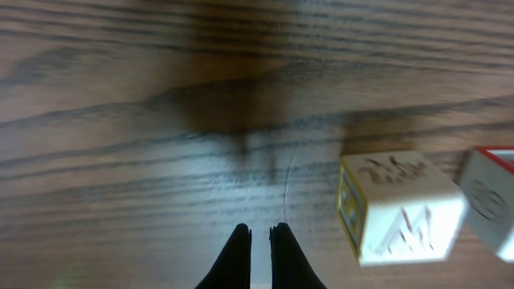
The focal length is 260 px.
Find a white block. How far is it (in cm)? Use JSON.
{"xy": [402, 204], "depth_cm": 8.0}
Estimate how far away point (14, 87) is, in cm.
8.9
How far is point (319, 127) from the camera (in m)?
0.099
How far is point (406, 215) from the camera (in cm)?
8.2
